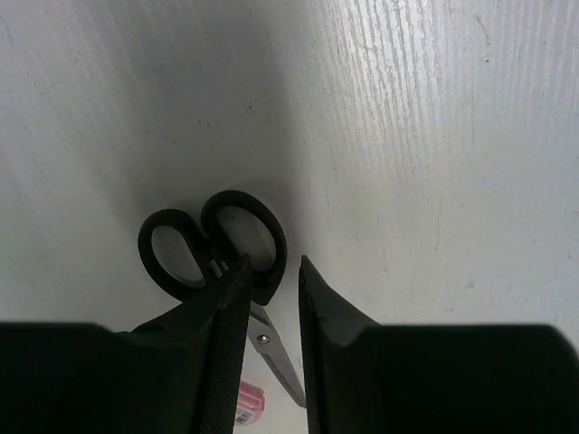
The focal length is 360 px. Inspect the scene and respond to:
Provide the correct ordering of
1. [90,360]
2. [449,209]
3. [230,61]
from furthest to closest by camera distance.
[449,209], [230,61], [90,360]

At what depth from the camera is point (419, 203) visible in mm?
150

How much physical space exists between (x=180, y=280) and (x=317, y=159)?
8.9 cm

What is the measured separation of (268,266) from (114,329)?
0.097m

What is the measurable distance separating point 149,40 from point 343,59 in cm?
6.6

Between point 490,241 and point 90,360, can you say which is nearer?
point 90,360

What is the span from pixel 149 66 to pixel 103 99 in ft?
0.073

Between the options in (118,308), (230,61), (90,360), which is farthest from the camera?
(118,308)

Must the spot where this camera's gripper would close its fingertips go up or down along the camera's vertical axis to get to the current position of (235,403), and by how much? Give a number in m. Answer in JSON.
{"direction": "down", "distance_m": 0.040}

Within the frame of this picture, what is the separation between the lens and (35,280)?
17.4 cm

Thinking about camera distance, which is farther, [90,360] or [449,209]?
[449,209]

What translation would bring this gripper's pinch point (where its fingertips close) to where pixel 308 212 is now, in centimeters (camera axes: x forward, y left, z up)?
(0.3, -1.4, 2.1)

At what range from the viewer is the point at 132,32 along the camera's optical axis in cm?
11.7

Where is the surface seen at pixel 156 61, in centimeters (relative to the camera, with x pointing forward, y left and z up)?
(12.1, 4.6, 5.6)

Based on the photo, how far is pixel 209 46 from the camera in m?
0.119

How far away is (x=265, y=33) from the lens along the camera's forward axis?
117 mm

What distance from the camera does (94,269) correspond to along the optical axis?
17.0 cm

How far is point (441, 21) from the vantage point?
0.375 feet

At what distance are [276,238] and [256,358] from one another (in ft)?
0.288

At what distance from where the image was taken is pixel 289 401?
226 mm

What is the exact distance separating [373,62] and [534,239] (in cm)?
11.0

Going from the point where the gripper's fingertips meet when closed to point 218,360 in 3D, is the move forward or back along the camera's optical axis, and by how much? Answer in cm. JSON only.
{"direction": "back", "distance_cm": 6.7}

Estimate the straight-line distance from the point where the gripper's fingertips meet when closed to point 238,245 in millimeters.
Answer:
21

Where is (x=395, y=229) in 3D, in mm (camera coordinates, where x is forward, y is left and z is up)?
(157, -47, -3)

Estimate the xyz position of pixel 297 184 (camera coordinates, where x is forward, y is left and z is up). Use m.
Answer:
(0.146, -0.003, 0.015)

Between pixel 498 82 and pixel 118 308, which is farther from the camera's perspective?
pixel 118 308

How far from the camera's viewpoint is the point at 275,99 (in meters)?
0.128
